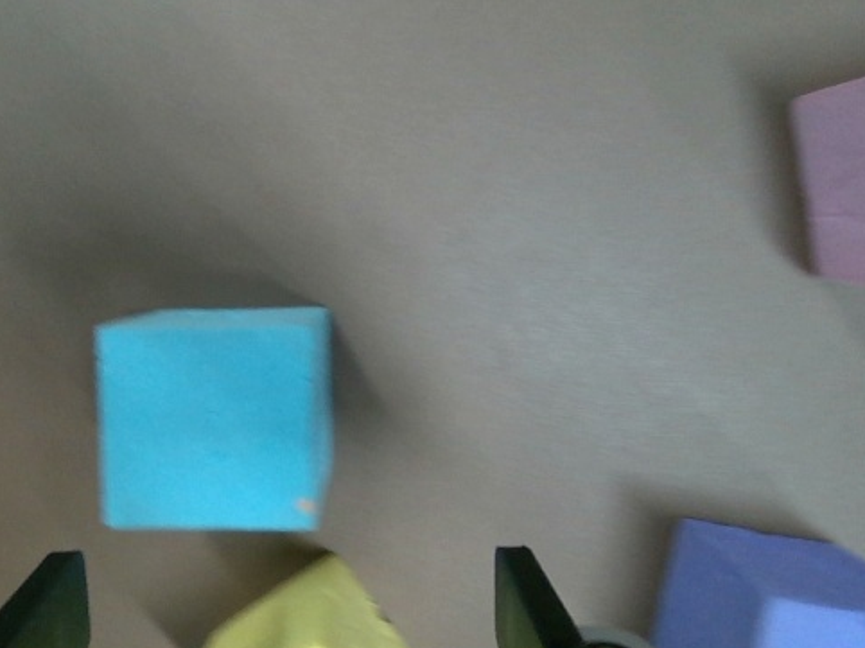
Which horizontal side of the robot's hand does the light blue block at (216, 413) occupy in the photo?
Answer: left
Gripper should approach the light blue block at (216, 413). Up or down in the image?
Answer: up
